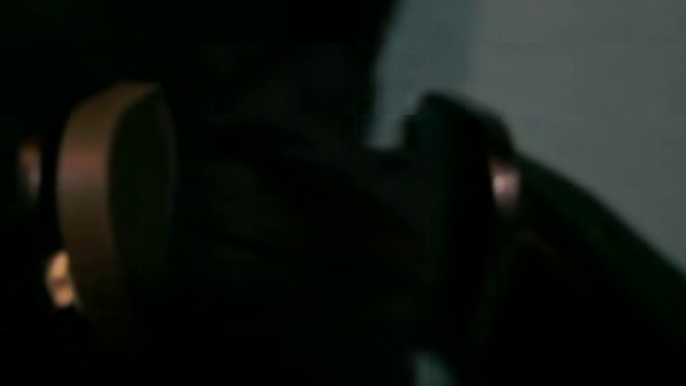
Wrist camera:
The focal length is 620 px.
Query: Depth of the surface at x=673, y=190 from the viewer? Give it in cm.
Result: 9.4 centimeters
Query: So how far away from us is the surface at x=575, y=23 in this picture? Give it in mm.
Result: 99 millimeters
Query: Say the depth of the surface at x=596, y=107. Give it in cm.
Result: 9.9 centimeters
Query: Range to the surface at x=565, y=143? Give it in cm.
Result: 10.1 centimeters
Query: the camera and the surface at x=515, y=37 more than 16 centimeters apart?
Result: no
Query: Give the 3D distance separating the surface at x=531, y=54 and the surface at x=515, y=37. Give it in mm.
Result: 4 millimeters
